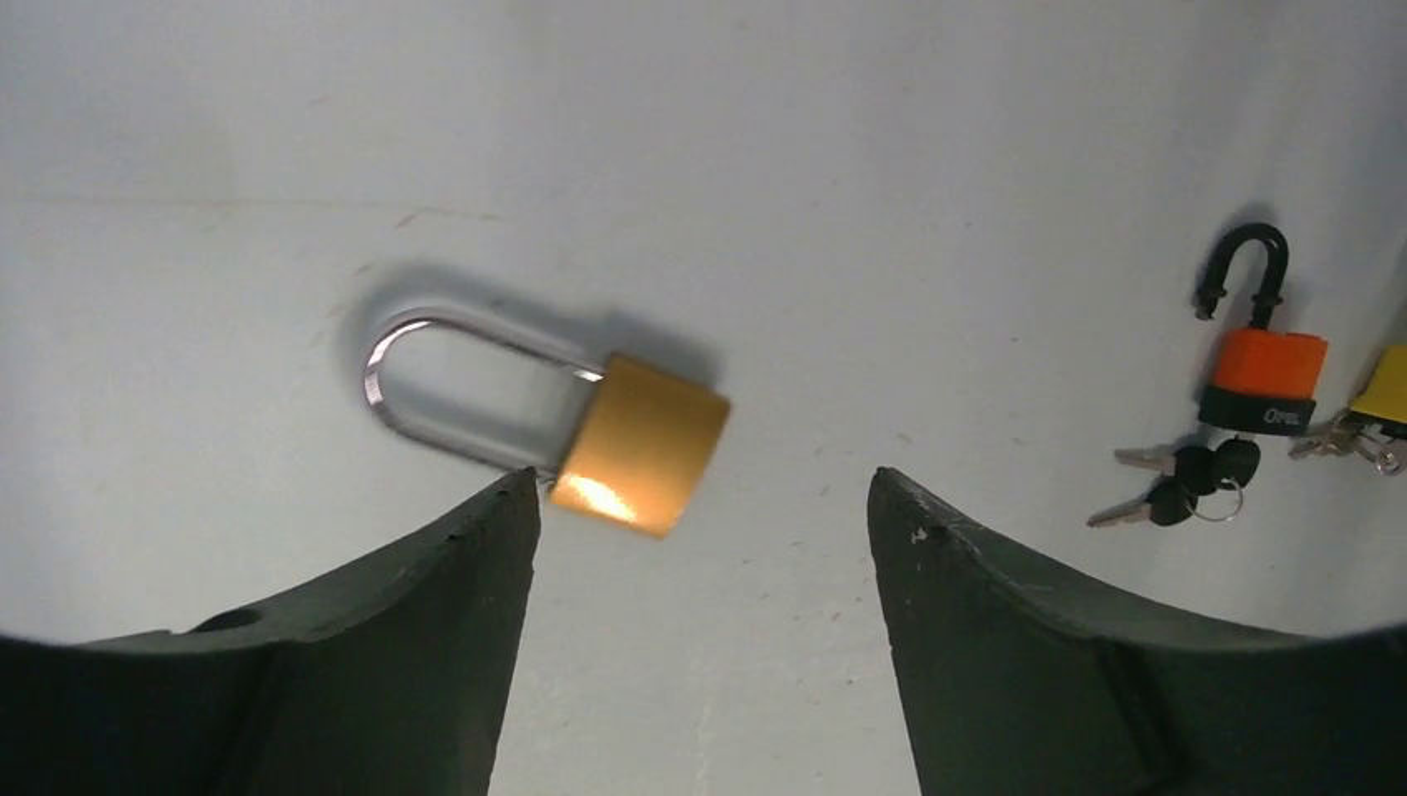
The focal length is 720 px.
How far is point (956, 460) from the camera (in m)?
0.290
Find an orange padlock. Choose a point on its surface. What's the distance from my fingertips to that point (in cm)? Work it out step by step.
Where the fingertips would meet: at (701, 490), depth ≈ 14.9 cm
Orange padlock: at (1258, 397), depth ≈ 29.1 cm
Ahead = object depth − fingertip depth = 29.1 − 14.9 = 14.2 cm
Right of the fingertips ≈ 22.8 cm
Down from the fingertips ≈ -2.0 cm
Distance = √(ahead² + right² + down²) = √(14.2² + 22.8² + (-2.0)²) = 26.9 cm
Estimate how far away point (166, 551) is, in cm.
22.7
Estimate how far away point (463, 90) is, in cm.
20.2
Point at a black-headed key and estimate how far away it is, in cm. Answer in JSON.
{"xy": [1165, 506], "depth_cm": 32.0}
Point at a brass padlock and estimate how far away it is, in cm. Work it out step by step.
Location: (628, 476)
Opposite edges: (377, 341), (701, 474)
Size in the image = √((701 − 377)² + (474 − 341)²) = 350 px
Actual size ≈ 11.2 cm
Depth = focal length × actual size ÷ size in the image = 720 × 11.2 ÷ 350 = 23.0 cm
